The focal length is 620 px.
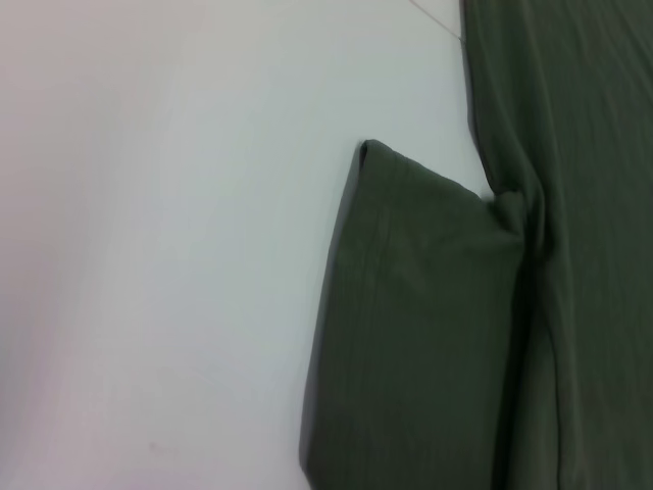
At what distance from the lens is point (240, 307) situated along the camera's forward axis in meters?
0.20

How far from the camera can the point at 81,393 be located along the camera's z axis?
15.8 cm

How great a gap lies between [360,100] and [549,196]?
10.7cm

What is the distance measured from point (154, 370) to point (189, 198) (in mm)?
57

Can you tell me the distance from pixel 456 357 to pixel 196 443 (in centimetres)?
11.2

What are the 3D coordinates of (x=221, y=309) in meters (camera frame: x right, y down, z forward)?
(-0.030, 0.019, 0.191)

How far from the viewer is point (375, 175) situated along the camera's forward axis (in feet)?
0.84

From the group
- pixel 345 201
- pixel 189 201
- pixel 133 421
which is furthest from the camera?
pixel 345 201

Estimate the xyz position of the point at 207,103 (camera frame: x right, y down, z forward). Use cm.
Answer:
(-4.0, -5.1, 22.0)

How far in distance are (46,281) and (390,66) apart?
0.19 metres

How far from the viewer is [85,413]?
0.16 metres

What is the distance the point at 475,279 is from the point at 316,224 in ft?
0.27

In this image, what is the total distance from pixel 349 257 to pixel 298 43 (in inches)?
3.85

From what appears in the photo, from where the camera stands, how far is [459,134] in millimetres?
308

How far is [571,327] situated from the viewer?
28.7 centimetres

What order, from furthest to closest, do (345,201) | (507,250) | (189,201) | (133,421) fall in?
(507,250) > (345,201) > (189,201) > (133,421)

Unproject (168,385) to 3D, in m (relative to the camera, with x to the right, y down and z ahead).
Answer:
(-0.042, 0.038, 0.172)

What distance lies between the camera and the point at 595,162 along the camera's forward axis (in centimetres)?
37.6

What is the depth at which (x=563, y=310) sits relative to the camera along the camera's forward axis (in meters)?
0.28

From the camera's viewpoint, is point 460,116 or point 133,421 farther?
point 460,116

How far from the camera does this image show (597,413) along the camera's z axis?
27.6 cm

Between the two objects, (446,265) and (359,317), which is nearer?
(359,317)

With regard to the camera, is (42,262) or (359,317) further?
(359,317)
